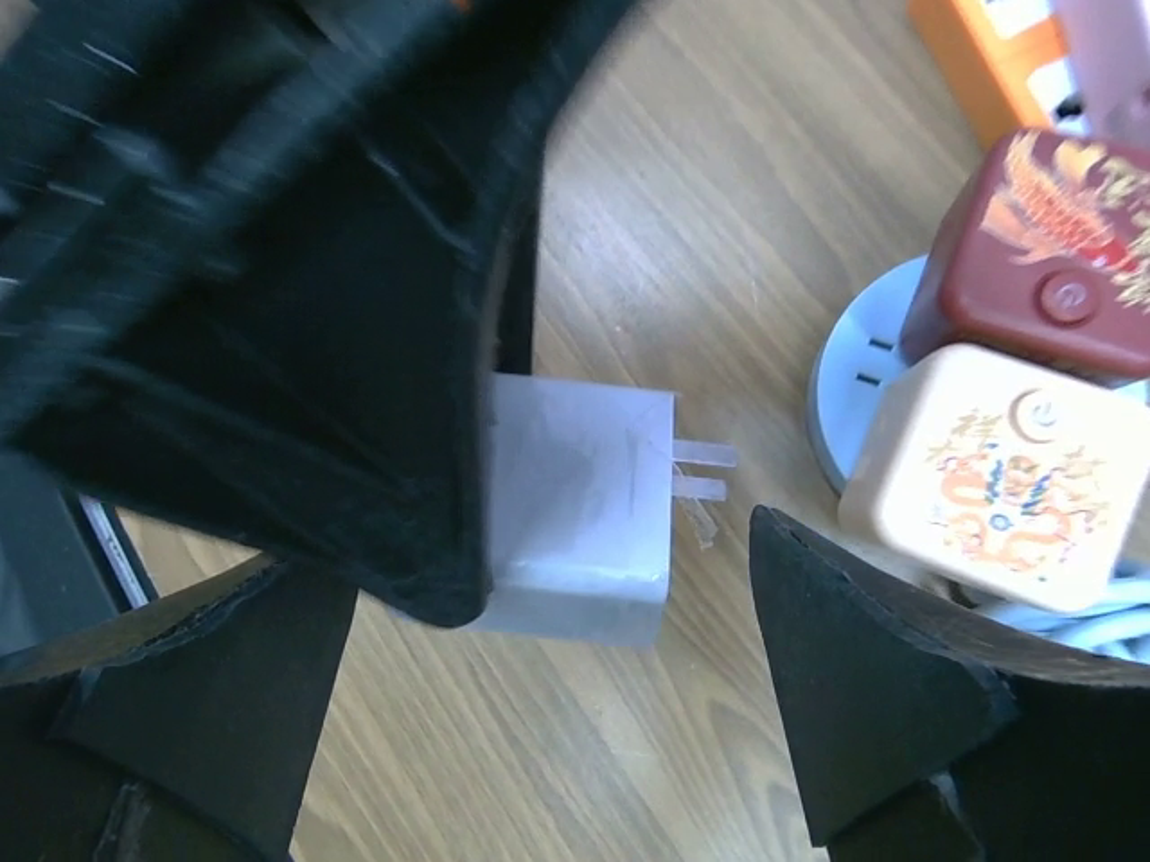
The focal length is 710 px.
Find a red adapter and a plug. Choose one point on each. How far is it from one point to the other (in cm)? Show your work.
Red adapter: at (1061, 252), depth ≈ 17.7 cm
Plug: at (584, 503), depth ≈ 14.3 cm
Gap across the image ≈ 13.4 cm
Depth gap = 17.7 - 14.3 = 3.4 cm
Distance = sqrt(gap across the image^2 + depth gap^2) = sqrt(13.4^2 + 3.4^2) = 13.8 cm
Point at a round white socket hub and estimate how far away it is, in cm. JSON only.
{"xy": [849, 387], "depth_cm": 23.8}
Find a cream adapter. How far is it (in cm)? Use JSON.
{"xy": [999, 476], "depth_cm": 17.3}
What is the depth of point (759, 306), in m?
0.28
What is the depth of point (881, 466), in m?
0.19
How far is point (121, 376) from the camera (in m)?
0.09
